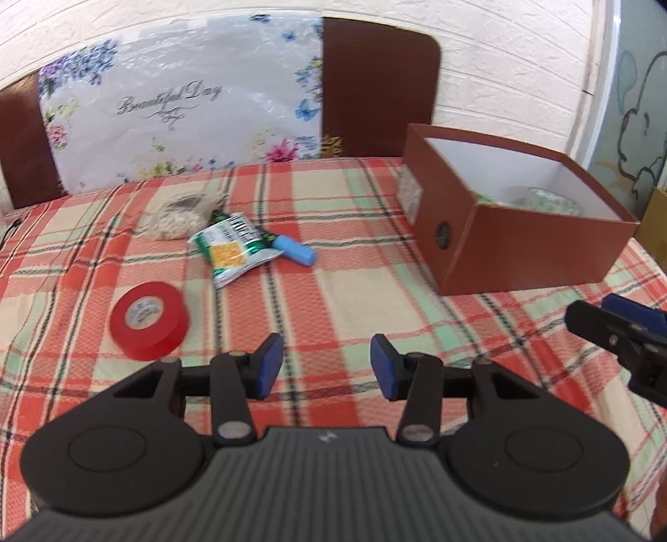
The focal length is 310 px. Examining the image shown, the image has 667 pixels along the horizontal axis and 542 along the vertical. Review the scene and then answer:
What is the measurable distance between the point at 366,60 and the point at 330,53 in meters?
0.058

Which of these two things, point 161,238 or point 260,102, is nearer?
point 161,238

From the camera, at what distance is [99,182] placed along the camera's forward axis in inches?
16.34

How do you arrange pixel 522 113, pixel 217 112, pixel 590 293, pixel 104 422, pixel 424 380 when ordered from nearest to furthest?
pixel 104 422, pixel 424 380, pixel 590 293, pixel 217 112, pixel 522 113

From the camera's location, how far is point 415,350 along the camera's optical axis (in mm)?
225

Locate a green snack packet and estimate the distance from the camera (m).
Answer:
[231, 252], 0.269 m

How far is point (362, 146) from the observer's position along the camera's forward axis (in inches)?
19.41

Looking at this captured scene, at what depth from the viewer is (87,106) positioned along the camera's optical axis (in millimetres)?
325

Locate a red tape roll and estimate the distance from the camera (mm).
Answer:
[148, 319], 213 mm

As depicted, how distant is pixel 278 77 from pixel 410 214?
0.278m

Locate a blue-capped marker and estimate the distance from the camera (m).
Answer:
(294,250), 0.287 m

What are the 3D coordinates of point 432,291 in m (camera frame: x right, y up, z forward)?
(0.099, -0.020, 0.276)

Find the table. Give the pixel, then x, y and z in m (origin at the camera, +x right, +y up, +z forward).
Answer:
[359, 287], at (0.030, -0.016, 0.272)

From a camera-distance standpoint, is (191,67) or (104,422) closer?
(104,422)

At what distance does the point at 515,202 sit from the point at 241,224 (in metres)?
0.394

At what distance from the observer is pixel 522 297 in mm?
275

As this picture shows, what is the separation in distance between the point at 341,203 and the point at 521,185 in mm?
277

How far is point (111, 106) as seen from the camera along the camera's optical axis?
342 millimetres

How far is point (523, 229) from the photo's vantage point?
0.217 m

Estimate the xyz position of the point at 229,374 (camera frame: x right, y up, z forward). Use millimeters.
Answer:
(-28, -30, 84)

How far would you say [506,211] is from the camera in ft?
0.667
